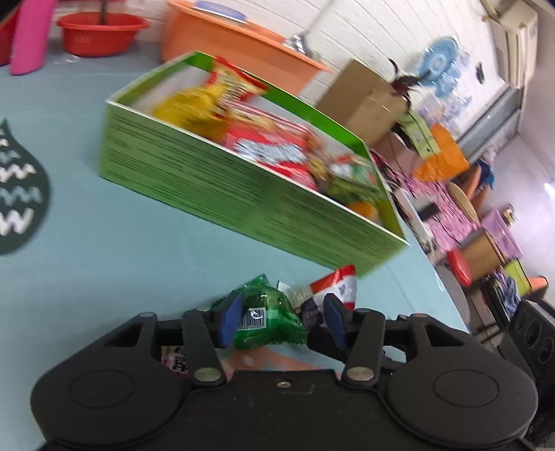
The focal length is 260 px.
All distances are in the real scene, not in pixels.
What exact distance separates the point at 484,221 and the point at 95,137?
9.752ft

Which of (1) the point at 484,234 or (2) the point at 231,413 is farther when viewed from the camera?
(1) the point at 484,234

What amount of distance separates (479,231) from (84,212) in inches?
111.71

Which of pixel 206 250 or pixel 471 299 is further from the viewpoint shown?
pixel 471 299

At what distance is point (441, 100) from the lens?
3.545ft

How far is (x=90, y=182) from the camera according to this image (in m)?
0.156

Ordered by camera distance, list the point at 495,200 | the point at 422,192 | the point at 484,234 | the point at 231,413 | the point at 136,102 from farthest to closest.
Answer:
the point at 495,200 → the point at 484,234 → the point at 422,192 → the point at 136,102 → the point at 231,413

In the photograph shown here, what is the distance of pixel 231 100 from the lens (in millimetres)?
217

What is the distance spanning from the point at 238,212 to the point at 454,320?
385 mm

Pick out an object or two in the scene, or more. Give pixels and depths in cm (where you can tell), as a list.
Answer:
- red basin (101, 33)
- green cardboard box (222, 194): 17.8 cm
- orange tub (236, 45): 29.1 cm
- green snack packet (267, 318): 13.0 cm
- dark patterned mat (17, 191)

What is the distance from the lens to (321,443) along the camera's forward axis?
39 millimetres

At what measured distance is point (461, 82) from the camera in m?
0.987

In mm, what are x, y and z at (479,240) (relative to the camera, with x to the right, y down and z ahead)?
(1870, 22, 1962)

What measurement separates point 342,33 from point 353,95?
20.8 cm

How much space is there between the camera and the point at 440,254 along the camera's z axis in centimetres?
78.3

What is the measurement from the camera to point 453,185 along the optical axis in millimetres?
1643

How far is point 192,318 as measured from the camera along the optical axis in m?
0.089

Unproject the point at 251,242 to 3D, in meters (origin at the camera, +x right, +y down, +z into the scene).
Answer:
(-0.027, 0.004, 0.214)
